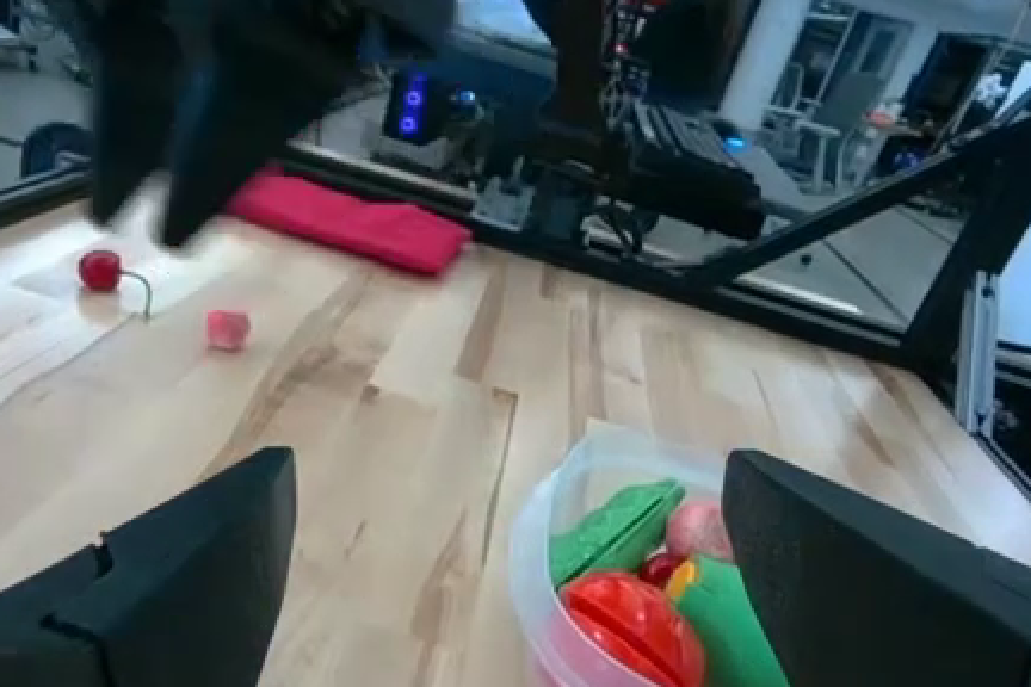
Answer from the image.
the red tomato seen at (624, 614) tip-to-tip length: 5.3 centimeters.
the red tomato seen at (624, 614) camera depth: 26.3 centimeters.
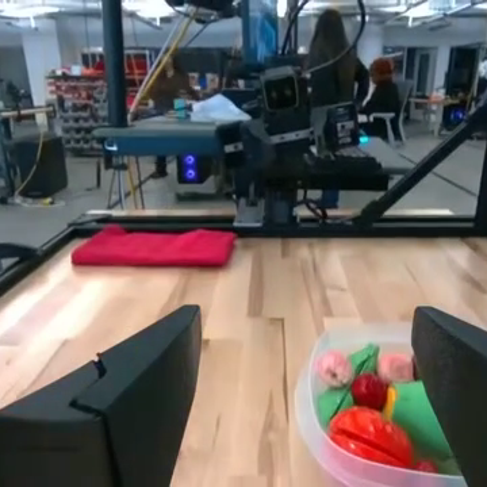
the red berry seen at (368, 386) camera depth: 33.2 centimeters.
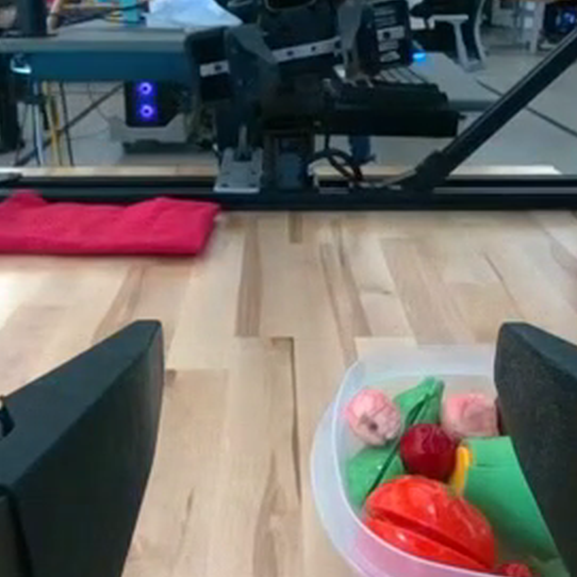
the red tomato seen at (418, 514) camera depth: 27.8 centimeters.
